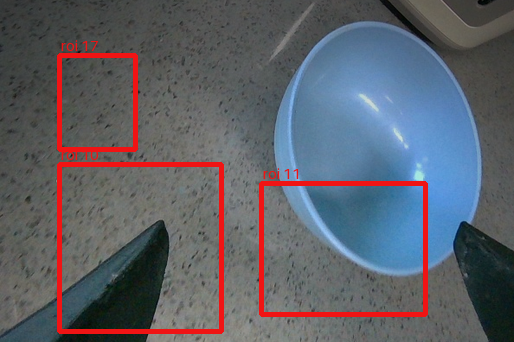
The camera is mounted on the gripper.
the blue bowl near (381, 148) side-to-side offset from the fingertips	6 cm right
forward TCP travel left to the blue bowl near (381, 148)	13 cm
